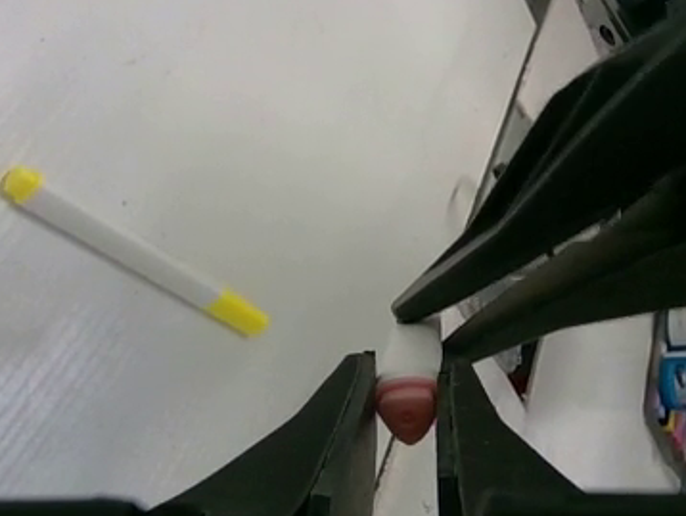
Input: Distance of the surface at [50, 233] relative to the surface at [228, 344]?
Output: 9.0 centimeters
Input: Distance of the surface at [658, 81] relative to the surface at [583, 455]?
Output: 54.4 centimeters
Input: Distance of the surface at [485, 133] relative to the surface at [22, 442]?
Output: 38.7 centimeters
